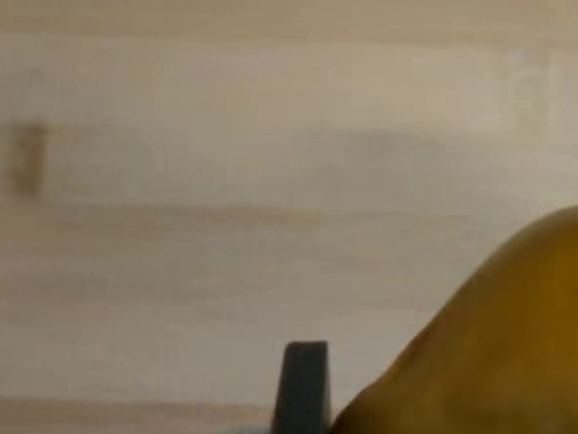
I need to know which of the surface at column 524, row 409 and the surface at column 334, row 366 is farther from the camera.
The surface at column 334, row 366.
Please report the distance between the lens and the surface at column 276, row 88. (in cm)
29.6 cm.
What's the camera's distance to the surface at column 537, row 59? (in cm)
29.9 cm.
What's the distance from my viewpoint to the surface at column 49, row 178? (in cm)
28.7 cm.
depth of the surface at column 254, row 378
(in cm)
26.5 cm.
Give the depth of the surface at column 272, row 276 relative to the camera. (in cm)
27.5 cm.
